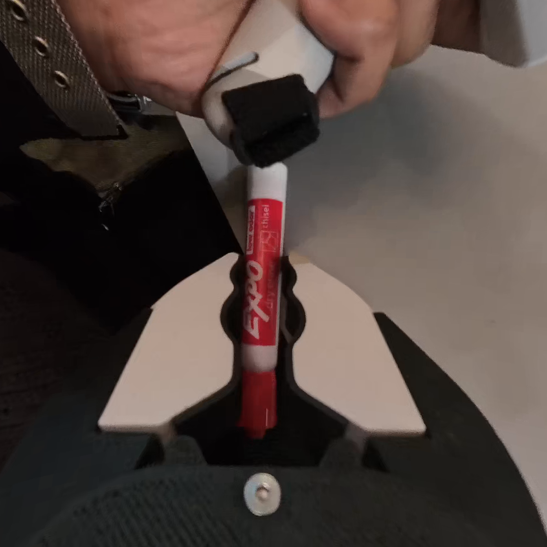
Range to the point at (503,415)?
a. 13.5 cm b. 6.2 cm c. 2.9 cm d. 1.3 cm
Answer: a
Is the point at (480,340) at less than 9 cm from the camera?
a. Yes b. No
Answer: b
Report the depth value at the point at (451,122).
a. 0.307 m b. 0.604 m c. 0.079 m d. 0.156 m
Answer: d
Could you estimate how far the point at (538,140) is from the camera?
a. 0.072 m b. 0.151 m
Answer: b
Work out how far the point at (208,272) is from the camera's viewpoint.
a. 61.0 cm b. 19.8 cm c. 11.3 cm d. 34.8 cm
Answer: c
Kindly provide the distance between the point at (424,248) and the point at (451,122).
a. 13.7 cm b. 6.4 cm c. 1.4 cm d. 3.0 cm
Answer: b
